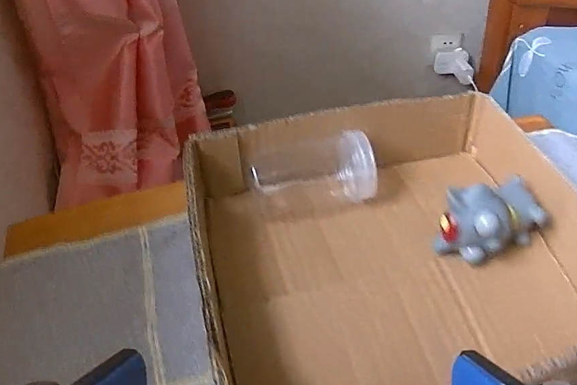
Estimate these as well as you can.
Input: If one sentence says the grey figurine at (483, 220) is not left of centre and another says the grey figurine is not right of centre, which sentence is wrong, the second or the first?
Output: the second
Input: Suppose the cardboard box at (337, 321) exactly fills one box and the grey figurine exactly fills another. Which box holds the grey figurine, the bigger box or the smaller box?
Output: the smaller box
Input: Would the grey figurine take up more room on the table than the cardboard box at (337, 321)?
Output: no
